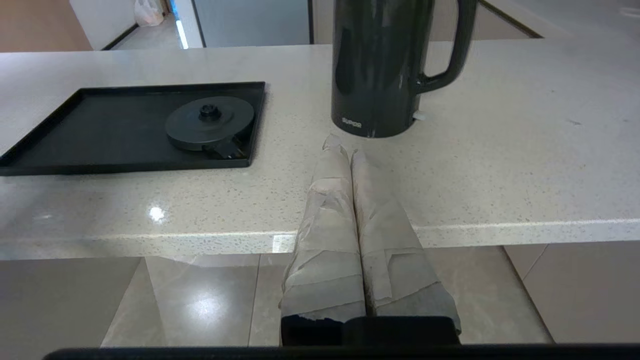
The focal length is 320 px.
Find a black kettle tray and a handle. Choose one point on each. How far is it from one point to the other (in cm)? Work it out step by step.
Black kettle tray: at (101, 135), depth ~ 46.4 cm
Handle: at (430, 83), depth ~ 43.8 cm
Gap across the image ~ 47.1 cm
Depth gap = 46.4 - 43.8 = 2.6 cm
Distance = sqrt(gap across the image**2 + depth gap**2) = sqrt(47.1**2 + 2.6**2) = 47.2 cm
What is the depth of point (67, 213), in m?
0.356
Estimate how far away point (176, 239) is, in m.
0.344
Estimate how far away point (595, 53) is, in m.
0.689
